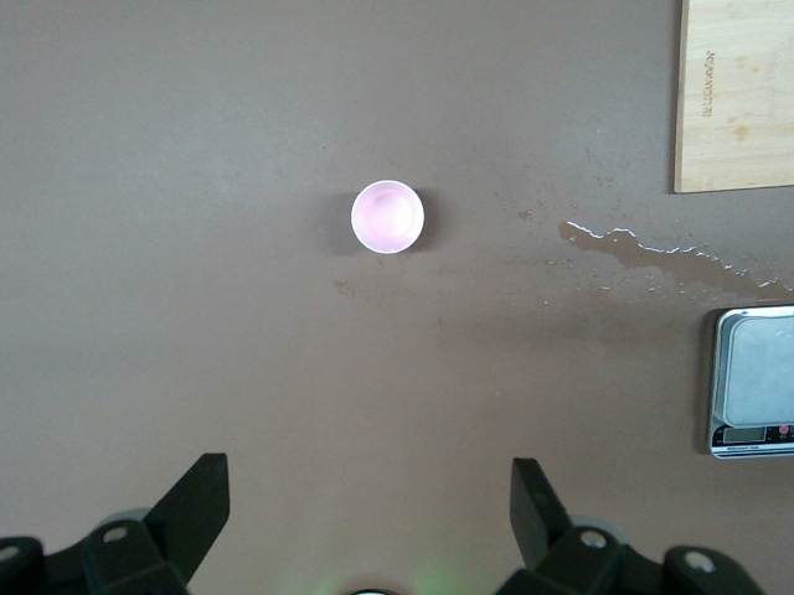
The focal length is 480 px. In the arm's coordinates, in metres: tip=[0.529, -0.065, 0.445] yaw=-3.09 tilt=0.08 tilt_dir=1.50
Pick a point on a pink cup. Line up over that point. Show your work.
Pink cup: pixel (387, 216)
Spot straight below the gripper: (396, 293)
Gap right in the picture ~ -0.007 m
Gap up in the picture ~ 0.095 m
Picture right, in the arm's axes = (cos(yaw), sin(yaw)) = (cos(-3.09), sin(-3.09)) = (-0.999, -0.052)
Picture up, in the arm's axes = (-sin(yaw), cos(yaw)) = (0.052, -0.999)
Move = gap right * picture right + gap up * picture up = -0.007 * (-0.999, -0.052) + 0.095 * (0.052, -0.999) = (0.012, -0.095) m
New position = tip + move = (0.529, -0.065) + (0.012, -0.095) = (0.541, -0.160) m
Length of the move = sqrt(0.012**2 + (-0.095)**2) = 0.096 m
Lined up before the move (within 0.02 m)? 0.096 >= 0.02, so no
